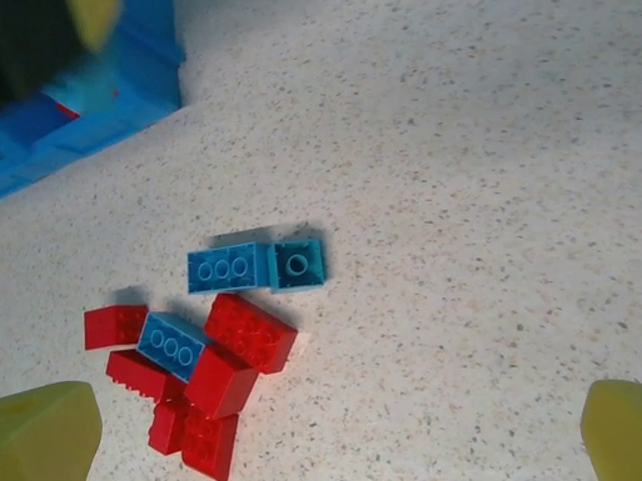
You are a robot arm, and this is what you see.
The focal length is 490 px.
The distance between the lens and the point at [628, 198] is 25.1 centimetres.
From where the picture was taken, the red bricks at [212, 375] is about 33.6 centimetres away.
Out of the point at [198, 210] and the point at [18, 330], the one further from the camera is the point at [18, 330].
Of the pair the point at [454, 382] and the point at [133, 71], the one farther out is the point at [133, 71].
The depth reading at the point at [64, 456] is 8.5 centimetres.
